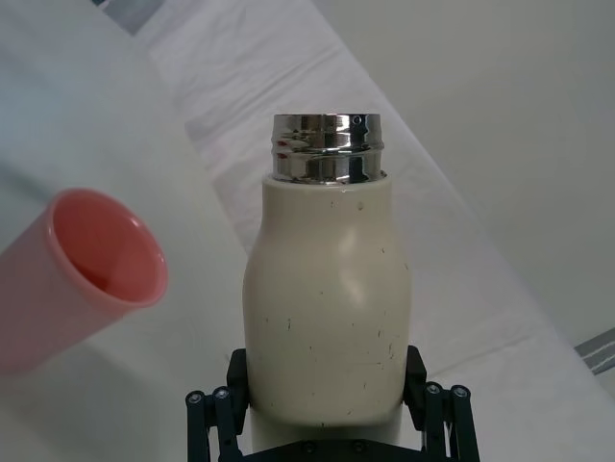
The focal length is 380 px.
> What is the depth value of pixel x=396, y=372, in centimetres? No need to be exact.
15 cm
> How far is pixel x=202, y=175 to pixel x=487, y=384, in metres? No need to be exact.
0.50 m
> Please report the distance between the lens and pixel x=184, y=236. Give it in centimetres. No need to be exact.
43 cm
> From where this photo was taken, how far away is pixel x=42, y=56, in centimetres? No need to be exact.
39 cm
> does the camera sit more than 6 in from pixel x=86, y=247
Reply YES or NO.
YES
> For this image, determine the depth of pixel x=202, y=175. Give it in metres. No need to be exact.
0.59 m
